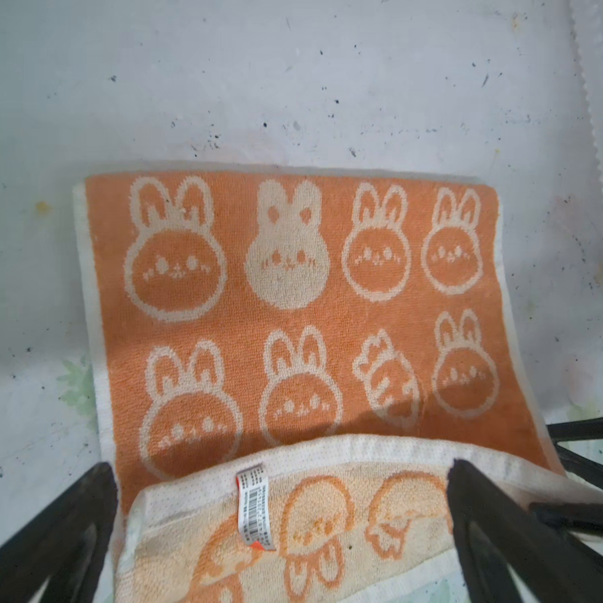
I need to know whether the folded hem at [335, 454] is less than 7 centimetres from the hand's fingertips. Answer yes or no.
No
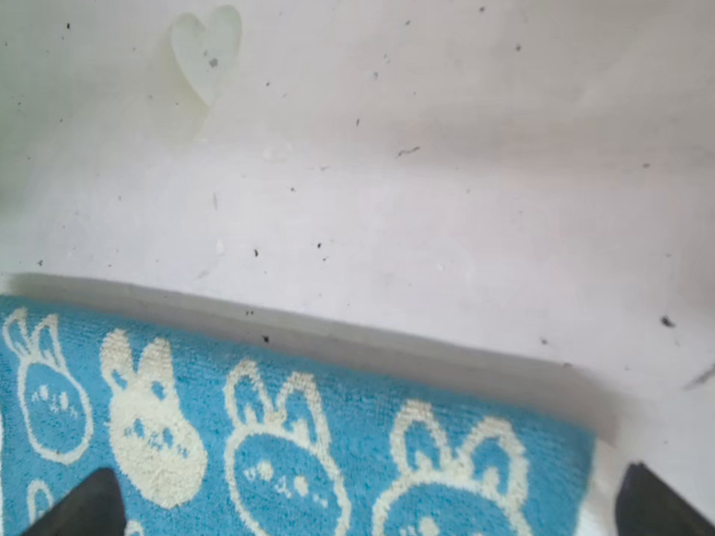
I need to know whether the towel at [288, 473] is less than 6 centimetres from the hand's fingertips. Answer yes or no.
No
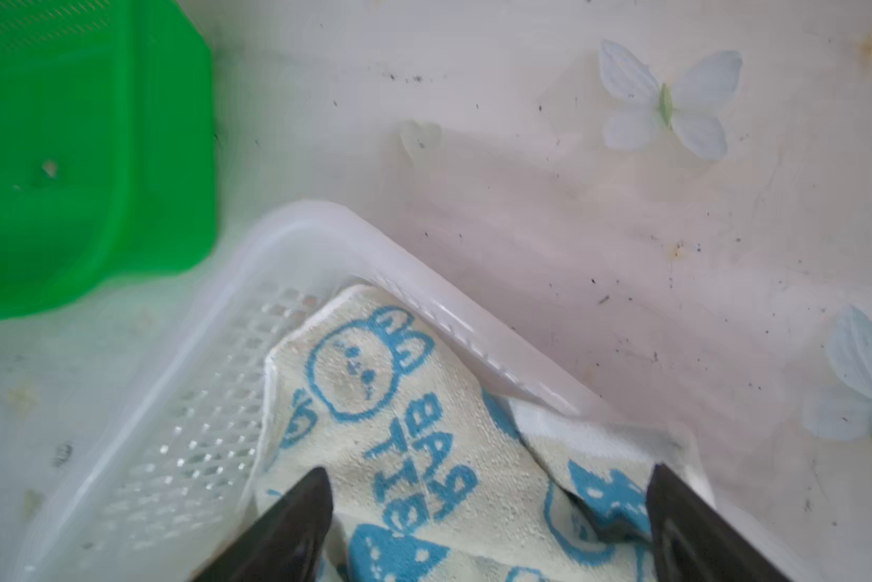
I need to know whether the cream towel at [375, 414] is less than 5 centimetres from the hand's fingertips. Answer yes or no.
No
